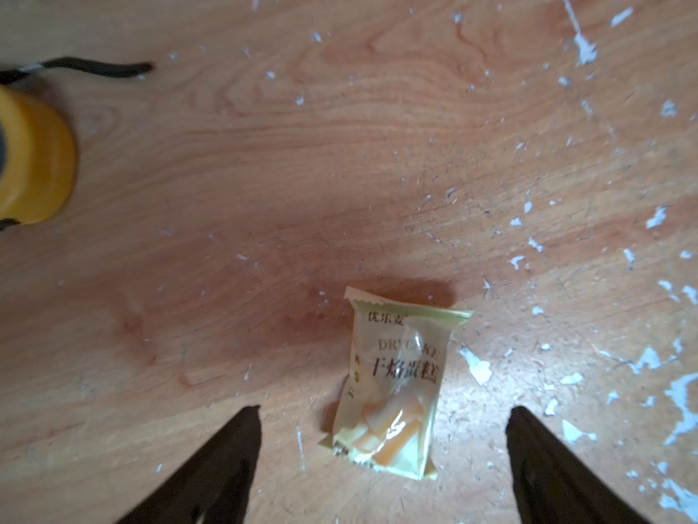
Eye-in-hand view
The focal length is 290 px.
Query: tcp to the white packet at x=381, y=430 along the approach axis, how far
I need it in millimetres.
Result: 15 millimetres in the pointing direction.
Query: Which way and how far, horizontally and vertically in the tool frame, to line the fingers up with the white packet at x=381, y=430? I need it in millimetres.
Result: The gripper should go 1 millimetre right and 27 millimetres down.
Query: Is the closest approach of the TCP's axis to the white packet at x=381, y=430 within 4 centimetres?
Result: yes
